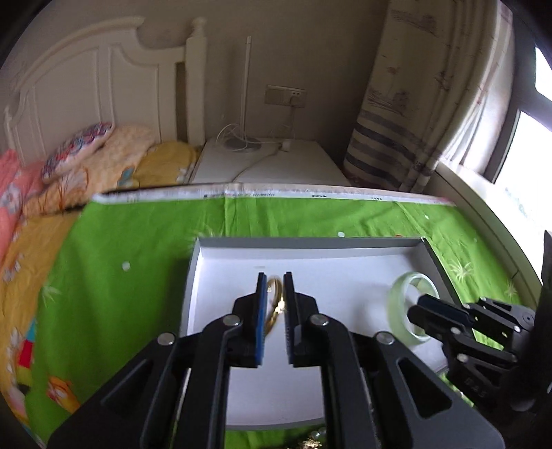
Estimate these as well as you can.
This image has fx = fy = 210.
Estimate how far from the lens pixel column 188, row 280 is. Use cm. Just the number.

16.8

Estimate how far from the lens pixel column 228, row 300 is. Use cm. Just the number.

18.6

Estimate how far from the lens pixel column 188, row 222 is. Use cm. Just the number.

26.0

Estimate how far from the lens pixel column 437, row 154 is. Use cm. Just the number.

42.5

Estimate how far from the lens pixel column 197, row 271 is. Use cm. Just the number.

19.3

